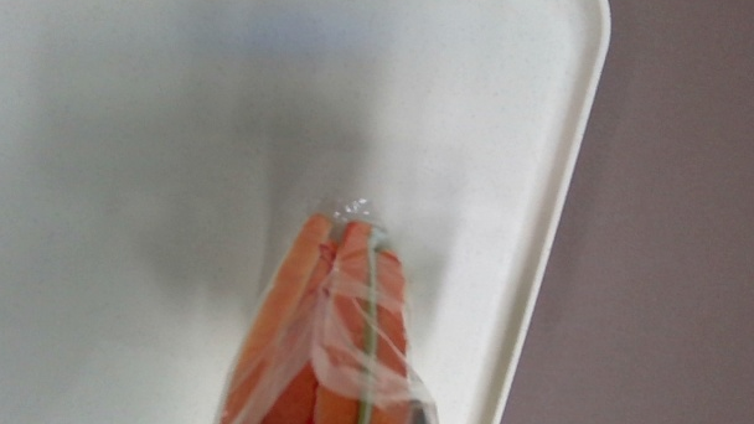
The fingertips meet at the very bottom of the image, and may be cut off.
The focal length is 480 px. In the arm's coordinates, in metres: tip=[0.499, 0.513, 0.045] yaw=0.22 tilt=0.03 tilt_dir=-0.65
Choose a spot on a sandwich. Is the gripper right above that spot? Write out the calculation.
Sandwich: at (334, 372)
Going straight down, the gripper lands at: (338, 353)
Error right in the image ≈ 0.003 m
Error up in the image ≈ 0.028 m (measured in the arm's xy plane; from this camera angle, the point appears below the landing spot)
Image right, in the arm's axes = (cos(yaw), sin(yaw)) = (cos(0.22), sin(0.22)) = (0.976, 0.218)
Image up, in the arm's axes = (-sin(yaw), cos(yaw)) = (-0.218, 0.976)
Move = error right × image right + error up × image up = 0.003 × (0.976, 0.218) + 0.028 × (-0.218, 0.976) = (-0.003, 0.028) m
Goal = tip + move = (0.499, 0.513) + (-0.003, 0.028) = (0.496, 0.541) m
Distance to move = √((-0.003)² + 0.028²) = 0.028 m
Lined up (within 0.02 m)? 0.028 ≥ 0.02, so no
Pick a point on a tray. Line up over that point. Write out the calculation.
Tray: at (148, 135)
Going straight down, the gripper lands at: (338, 353)
Error right in the image ≈ -0.073 m
Error up in the image ≈ 0.093 m
Image right, in the arm's axes = (cos(yaw), sin(yaw)) = (cos(0.22), sin(0.22)) = (0.976, 0.218)
Image up, in the arm's axes = (-sin(yaw), cos(yaw)) = (-0.218, 0.976)
Move = error right × image right + error up × image up = -0.073 × (0.976, 0.218) + 0.093 × (-0.218, 0.976) = (-0.092, 0.075) m
Goal = tip + move = (0.499, 0.513) + (-0.092, 0.075) = (0.407, 0.588) m
Distance to move = √((-0.092)² + 0.075²) = 0.119 m
Lined up already (within 0.02 m)? 0.119 ≥ 0.02, so no
